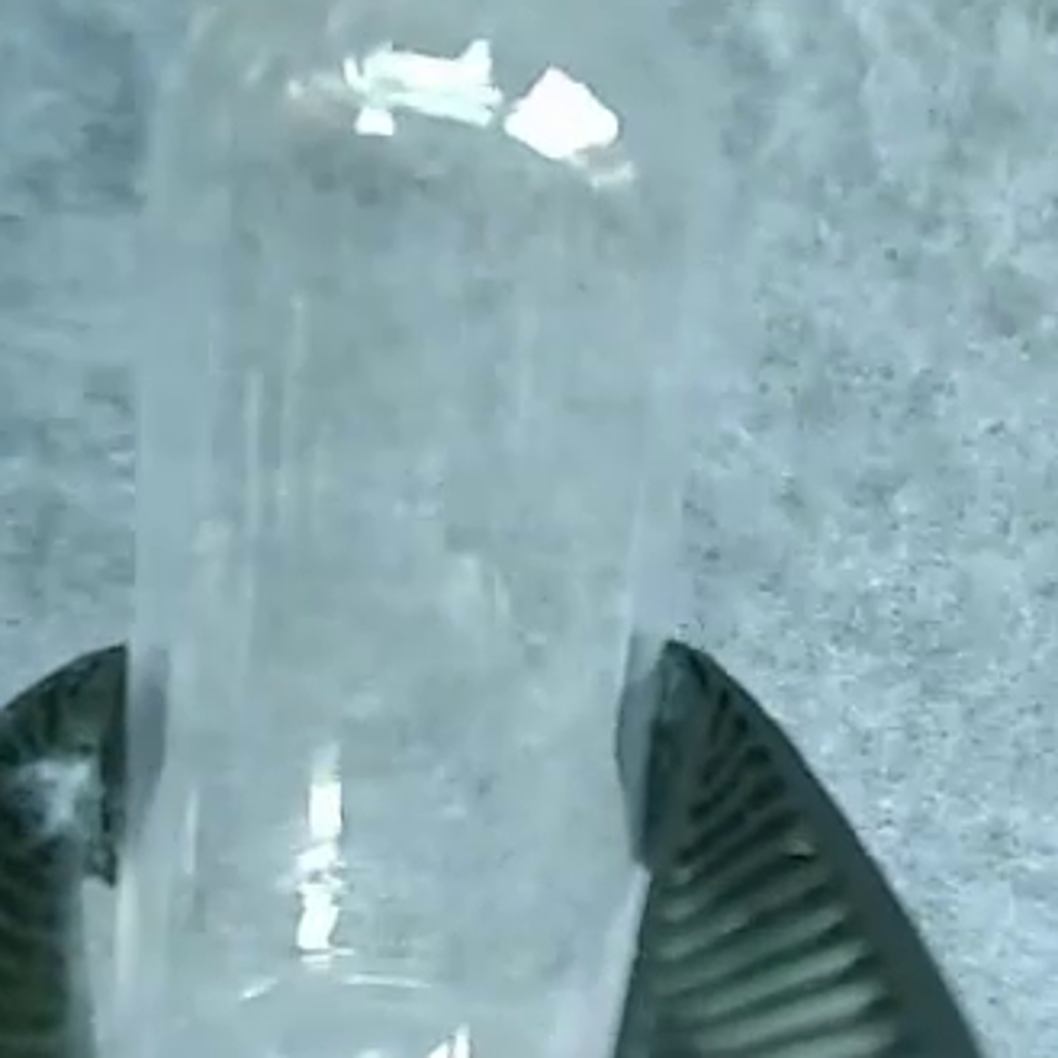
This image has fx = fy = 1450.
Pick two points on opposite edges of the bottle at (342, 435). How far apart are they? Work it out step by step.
Actual size ≈ 6.4 cm
Opposite edges: (139, 426), (682, 450)
Size in pixels = √((682 − 139)² + (450 − 426)²) = 544 px
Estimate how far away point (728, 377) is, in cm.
17.3
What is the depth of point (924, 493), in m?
0.179
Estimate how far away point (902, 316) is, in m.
0.174
